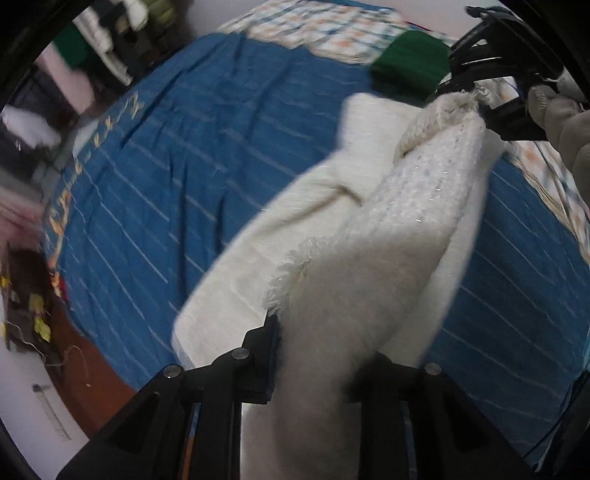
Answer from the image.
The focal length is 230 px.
### Estimate, in the real 3D scene, the distance from the surface at [173, 288] to the surface at [131, 295]. Roughly is fine.
8 cm.

### How far are the surface at [248, 395] and the surface at [423, 103] from each other? Roughly is fine.
48 cm.

### distance from camera to the surface at [246, 232]? Roughly is fine.
27 cm.

### Along the optical axis, what's the offset from the surface at [173, 288] to the surface at [206, 68]? Roughly is fine.
14 cm.

### Is the surface at [131, 295] more remote from the camera than the surface at [248, 395]?
Yes.

### How distant is the surface at [252, 271] from the surface at [206, 68]? Roughly is fine.
53 cm.

### I need to know which of the surface at [252, 271] and the surface at [423, 103] is farther from the camera.
The surface at [423, 103].

